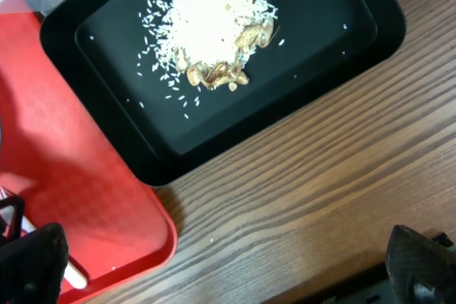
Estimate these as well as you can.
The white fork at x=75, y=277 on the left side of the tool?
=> yes
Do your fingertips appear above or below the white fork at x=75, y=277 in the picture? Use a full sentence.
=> In the picture, the fingertips are above the white fork at x=75, y=277.
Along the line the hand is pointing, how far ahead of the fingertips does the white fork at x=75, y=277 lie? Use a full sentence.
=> Along where the gripper points, the separation between its tips and the white fork at x=75, y=277 is 0.218 m.
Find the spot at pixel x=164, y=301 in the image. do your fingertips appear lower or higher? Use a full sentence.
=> The fingertips are higher in the image.
